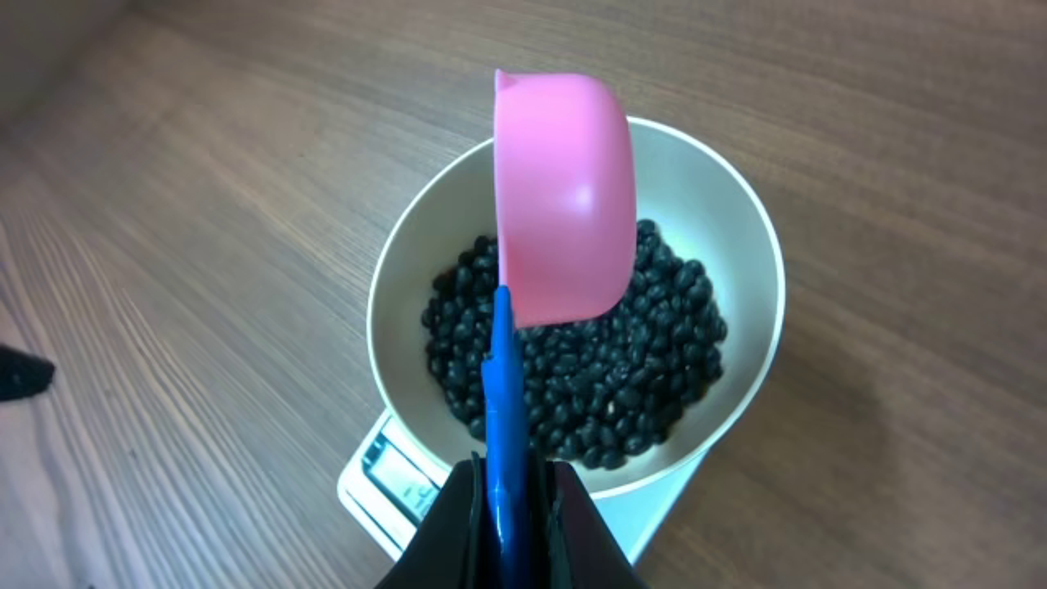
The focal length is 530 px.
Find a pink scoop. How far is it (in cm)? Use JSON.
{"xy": [565, 179], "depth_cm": 12.3}
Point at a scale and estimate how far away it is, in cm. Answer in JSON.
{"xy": [390, 481], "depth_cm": 28.7}
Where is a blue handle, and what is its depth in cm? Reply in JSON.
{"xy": [503, 370], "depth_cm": 8.9}
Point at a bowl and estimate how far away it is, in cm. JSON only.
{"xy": [696, 197], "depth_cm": 23.6}
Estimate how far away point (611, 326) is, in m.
0.25
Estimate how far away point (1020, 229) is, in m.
0.26
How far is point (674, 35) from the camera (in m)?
0.38
